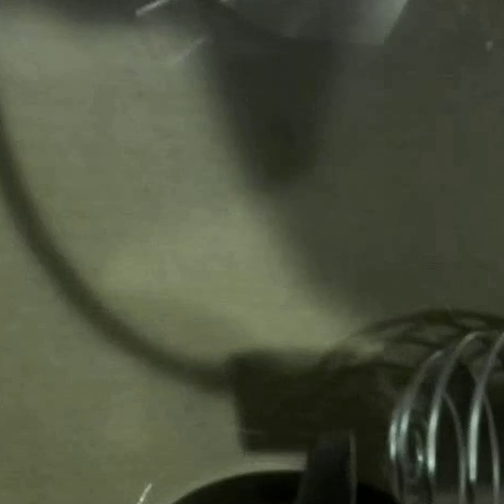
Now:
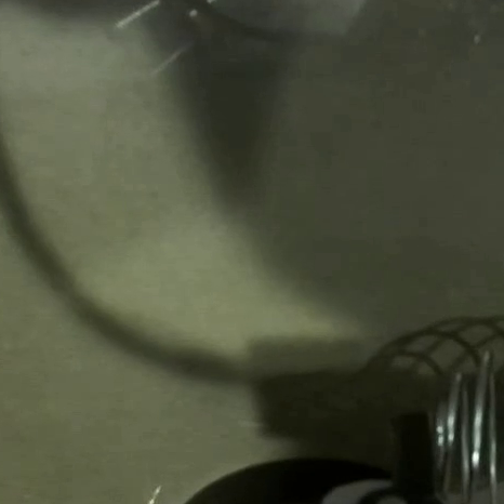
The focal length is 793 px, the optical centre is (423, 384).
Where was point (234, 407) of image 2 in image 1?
[223, 413]
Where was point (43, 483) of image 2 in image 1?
[25, 481]
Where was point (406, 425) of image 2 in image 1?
moved
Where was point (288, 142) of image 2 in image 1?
[289, 142]
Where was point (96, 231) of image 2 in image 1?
[88, 225]
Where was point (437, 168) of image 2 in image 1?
[443, 177]
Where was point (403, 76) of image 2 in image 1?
[412, 80]
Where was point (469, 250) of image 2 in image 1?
[473, 264]
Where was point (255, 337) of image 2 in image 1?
[248, 343]
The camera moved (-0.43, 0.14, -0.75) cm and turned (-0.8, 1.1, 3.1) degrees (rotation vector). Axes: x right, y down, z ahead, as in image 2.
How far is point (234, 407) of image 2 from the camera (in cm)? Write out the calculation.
Match in image 1: (223, 413)
Lens distortion: small
With the camera's turn undone = (223, 413) rotated by (0.8, -1.1, -3.1) degrees = (208, 413)
Parallax in x = 208 - 234 = -26 px
Pixels from centre = 208 - 423 = -215 px
Depth = (focal length * move right - pixels from centre * move ahead) / parallax = (793 * (-0.43) - (-215) * (-0.75)) / (-26) = (-340.99 - 161.25) / (-26) = -502.24 / (-26) = 19.3 cm
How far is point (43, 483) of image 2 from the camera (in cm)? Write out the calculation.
Match in image 1: (25, 481)
Lens distortion: small
With the camera's turn undone = (25, 481) rotated by (0.8, -1.1, -3.1) degrees = (12, 493)
Parallax in x = 12 - 43 = -31 px
Pixels from centre = 12 - 423 = -411 px
Depth = (focal length * move right - pixels from centre * move ahead) / parallax = (793 * (-0.43) - (-411) * (-0.75)) / (-31) = (-340.99 - 308.25) / (-31) = -649.24 / (-31) = 20.9 cm
